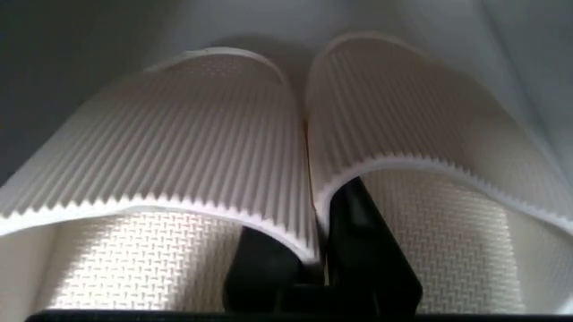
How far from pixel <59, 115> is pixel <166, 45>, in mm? 105 millimetres
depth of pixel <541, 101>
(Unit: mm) 222 millimetres
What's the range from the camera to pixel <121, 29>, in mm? 211 millimetres
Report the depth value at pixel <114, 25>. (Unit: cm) 20.9 centimetres
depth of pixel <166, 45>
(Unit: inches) 8.6 inches
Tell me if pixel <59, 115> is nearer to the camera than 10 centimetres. no
